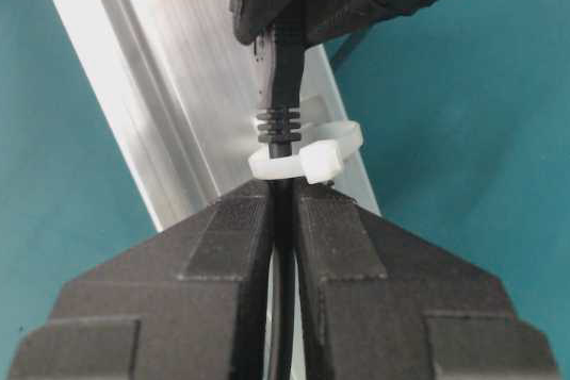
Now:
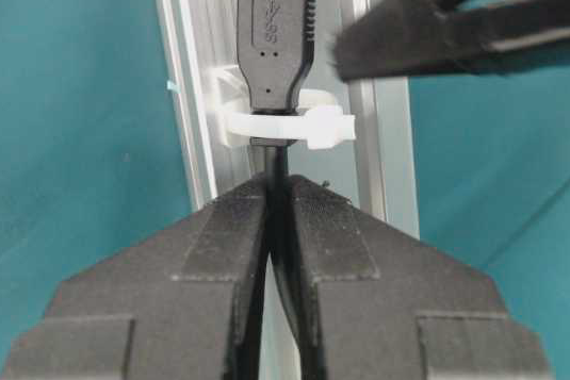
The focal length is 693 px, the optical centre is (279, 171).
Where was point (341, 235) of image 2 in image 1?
on the gripper
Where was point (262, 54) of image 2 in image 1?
moved
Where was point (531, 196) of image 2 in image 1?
out of view
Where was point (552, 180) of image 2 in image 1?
out of view
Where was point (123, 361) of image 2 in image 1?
on the gripper
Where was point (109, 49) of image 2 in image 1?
out of view
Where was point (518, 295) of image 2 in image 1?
[456, 6]
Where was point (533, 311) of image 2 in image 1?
[482, 24]
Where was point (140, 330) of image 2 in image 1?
on the gripper
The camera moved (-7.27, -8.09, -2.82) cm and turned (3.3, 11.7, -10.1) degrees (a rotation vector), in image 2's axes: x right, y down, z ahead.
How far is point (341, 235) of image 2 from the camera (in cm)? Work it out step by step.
Match in image 1: it moves with the camera, so can't triangulate
Depth: about 10.6 cm
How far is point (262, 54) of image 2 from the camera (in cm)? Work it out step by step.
Match in image 1: it moved, so can't triangulate
Depth: about 15.0 cm
